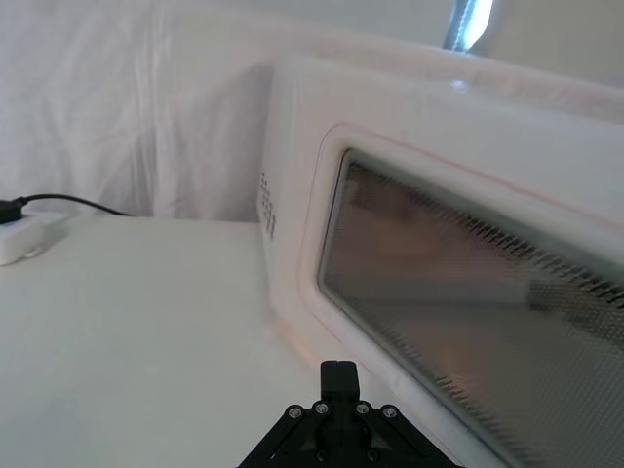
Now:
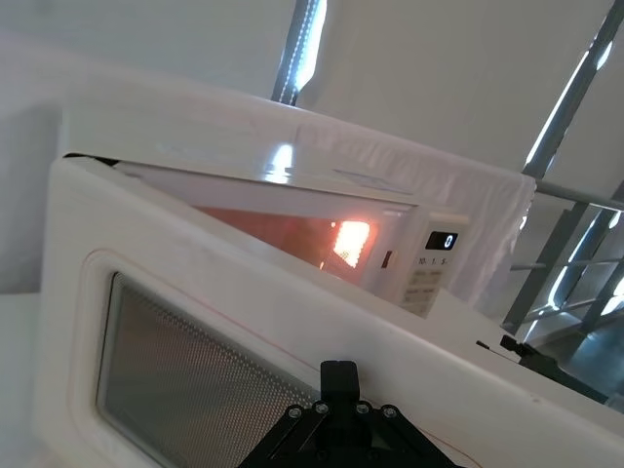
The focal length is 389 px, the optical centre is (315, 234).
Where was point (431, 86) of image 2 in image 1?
out of view
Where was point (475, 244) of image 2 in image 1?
out of view
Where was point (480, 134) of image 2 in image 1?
out of view
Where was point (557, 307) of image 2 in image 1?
out of view
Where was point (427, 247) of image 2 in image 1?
out of view
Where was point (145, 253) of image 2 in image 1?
[384, 121]
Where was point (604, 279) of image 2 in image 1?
out of view
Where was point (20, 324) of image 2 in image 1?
[243, 242]
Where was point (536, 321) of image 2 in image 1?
out of view
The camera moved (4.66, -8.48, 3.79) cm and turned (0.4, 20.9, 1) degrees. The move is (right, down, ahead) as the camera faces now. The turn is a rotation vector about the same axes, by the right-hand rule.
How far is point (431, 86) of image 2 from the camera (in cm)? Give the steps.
Same point in image 1: out of view, so can't triangulate
Depth by eye ≈ 115.6 cm
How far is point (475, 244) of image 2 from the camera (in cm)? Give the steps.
Same point in image 1: out of view, so can't triangulate
Depth by eye ≈ 121.8 cm
